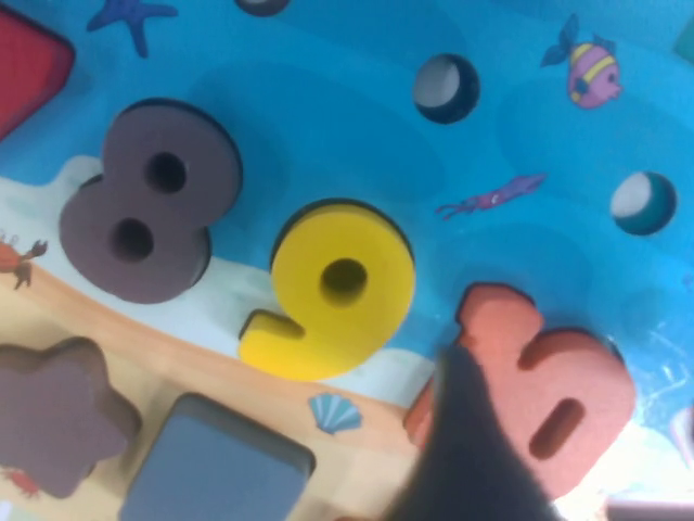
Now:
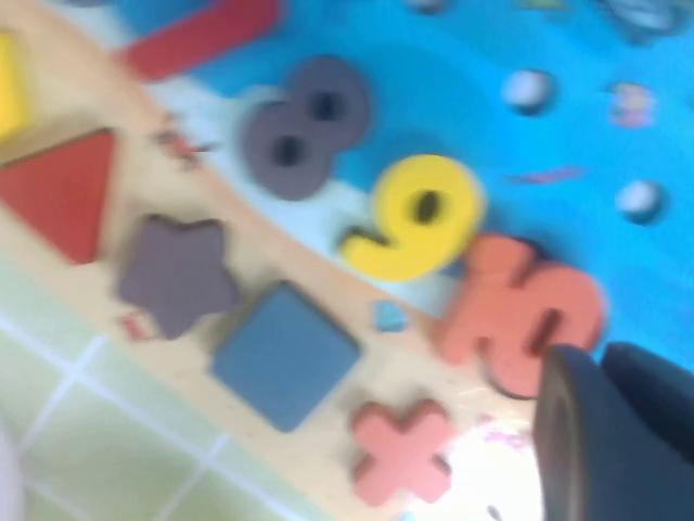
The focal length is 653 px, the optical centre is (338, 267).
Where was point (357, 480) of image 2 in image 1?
out of view
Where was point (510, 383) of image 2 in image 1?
hidden
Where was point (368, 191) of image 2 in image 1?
[263, 266]
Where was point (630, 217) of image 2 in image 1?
[631, 227]
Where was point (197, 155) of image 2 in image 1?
[29, 263]
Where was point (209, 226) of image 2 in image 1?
[70, 351]
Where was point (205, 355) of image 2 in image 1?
[119, 498]
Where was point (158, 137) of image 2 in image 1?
out of view
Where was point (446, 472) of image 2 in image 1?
out of view
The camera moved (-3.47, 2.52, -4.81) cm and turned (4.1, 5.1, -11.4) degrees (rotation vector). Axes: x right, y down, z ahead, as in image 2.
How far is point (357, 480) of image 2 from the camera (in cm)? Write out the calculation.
Match in image 1: out of view, so can't triangulate
Depth by eye ~ 19.2 cm
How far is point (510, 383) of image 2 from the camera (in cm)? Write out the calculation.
Match in image 1: hidden, so can't triangulate
Depth by eye ~ 18.1 cm
